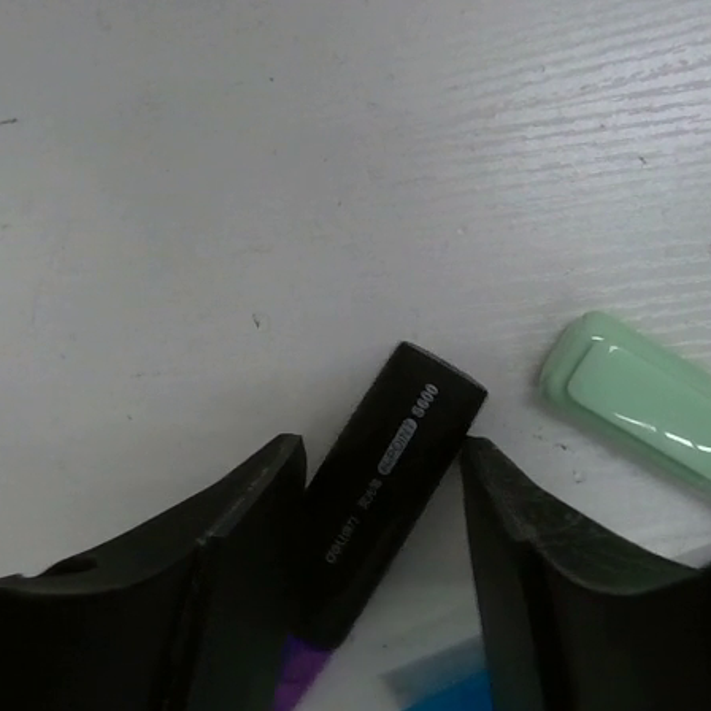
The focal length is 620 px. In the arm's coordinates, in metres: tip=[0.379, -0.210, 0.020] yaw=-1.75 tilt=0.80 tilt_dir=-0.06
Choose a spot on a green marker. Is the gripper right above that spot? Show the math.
Green marker: at (672, 427)
Going straight down, the gripper lands at: (381, 447)
Offset right in the picture ≈ 0.063 m
Offset up in the picture ≈ 0.008 m
Picture right, in the arm's axes = (cos(yaw), sin(yaw)) = (cos(-1.75), sin(-1.75)) = (-0.178, -0.984)
Picture up, in the arm's axes = (-sin(yaw), cos(yaw)) = (0.984, -0.178)
Move = offset right × picture right + offset up × picture up = 0.063 × (-0.178, -0.984) + 0.008 × (0.984, -0.178) = (-0.003, -0.063) m
New position = tip + move = (0.379, -0.210) + (-0.003, -0.063) = (0.376, -0.273) m
Distance to move = √((-0.003)² + (-0.063)²) = 0.063 m
Lined up (within 0.02 m)? 0.063 ≥ 0.02, so no
